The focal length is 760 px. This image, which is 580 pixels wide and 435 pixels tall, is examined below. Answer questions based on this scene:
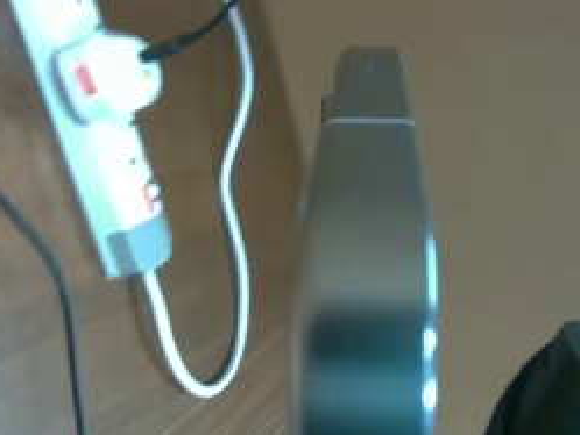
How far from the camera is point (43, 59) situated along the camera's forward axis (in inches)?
18.79

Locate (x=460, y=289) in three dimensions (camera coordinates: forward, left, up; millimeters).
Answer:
(859, -198, -84)

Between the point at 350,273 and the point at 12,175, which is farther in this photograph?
the point at 12,175

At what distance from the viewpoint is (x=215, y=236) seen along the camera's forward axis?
0.651 m

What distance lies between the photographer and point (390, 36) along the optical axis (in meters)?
0.837

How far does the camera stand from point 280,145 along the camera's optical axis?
2.744 feet

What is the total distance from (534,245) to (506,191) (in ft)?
0.220

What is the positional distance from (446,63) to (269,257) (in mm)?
291

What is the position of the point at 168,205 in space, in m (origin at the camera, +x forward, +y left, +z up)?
(0.593, 0.091, 0.008)

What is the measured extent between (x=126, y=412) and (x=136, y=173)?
15.6cm

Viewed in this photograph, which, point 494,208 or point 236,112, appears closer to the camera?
point 236,112

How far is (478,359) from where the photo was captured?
86.6 cm

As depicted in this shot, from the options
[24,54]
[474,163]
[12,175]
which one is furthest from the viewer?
[474,163]

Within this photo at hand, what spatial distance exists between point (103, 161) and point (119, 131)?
0.093 ft

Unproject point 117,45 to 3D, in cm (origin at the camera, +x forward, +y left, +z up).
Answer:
(46.3, 10.0, 10.2)

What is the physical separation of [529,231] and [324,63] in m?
0.300

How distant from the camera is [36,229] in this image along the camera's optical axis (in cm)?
45.1

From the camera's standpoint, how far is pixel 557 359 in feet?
0.854

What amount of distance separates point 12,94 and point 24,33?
4.4 centimetres

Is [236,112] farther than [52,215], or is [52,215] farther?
[236,112]

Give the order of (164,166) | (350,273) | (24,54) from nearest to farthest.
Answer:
(350,273) → (24,54) → (164,166)

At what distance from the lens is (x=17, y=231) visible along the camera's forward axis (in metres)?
0.437

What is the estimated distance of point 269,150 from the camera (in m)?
0.804
